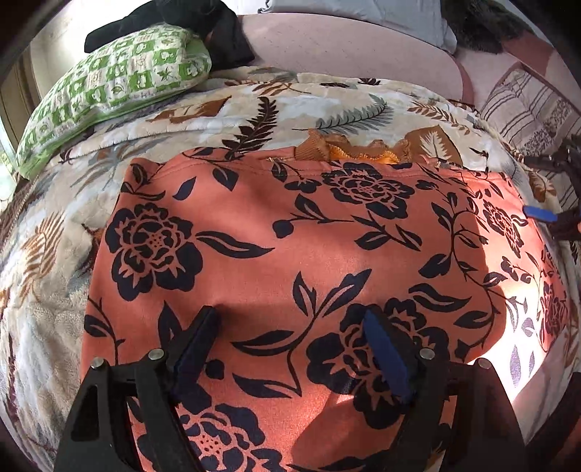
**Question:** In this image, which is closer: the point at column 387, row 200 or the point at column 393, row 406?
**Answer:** point at column 393, row 406

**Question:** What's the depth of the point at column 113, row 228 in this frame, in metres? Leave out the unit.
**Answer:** 0.121

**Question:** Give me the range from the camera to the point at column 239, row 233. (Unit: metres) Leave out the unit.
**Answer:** 0.129

